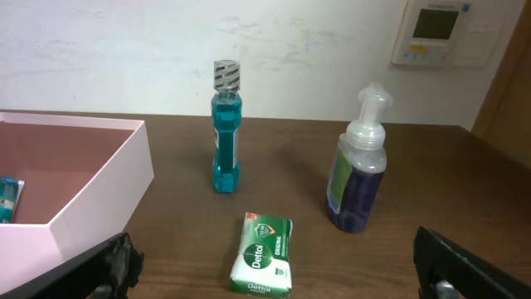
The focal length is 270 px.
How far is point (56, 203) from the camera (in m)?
0.34
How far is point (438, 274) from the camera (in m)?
0.08
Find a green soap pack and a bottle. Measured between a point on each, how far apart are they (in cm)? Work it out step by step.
Green soap pack: at (260, 274), depth ≈ 24.3 cm
Bottle: at (360, 163), depth ≈ 29.4 cm
Difference across the image ≈ 14.6 cm
Depth difference = 29.4 − 24.3 = 5.1 cm
Straight-line distance = √(difference across the image² + depth difference²) = √(14.6² + 5.1²) = 15.5 cm
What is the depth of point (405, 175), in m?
0.46
